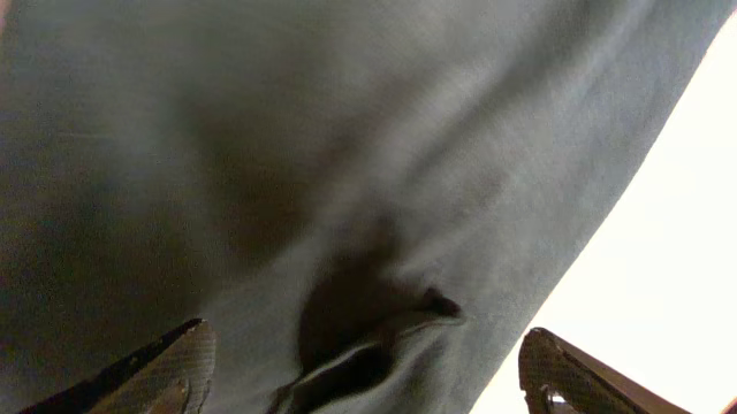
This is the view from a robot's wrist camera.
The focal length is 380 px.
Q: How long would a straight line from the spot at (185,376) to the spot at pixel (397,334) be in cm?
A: 9.4
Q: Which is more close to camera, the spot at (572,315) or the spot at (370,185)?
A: spot at (370,185)
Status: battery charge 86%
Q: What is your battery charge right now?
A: My battery charge is 86%.
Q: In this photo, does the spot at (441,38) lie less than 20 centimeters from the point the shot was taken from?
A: yes
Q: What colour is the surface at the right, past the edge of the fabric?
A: White
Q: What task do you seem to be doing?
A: I seem to be handling a piece of cloth, perhaps to smooth or fold it.
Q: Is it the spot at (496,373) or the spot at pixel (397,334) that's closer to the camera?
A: spot at pixel (397,334)
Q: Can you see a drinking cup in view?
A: No
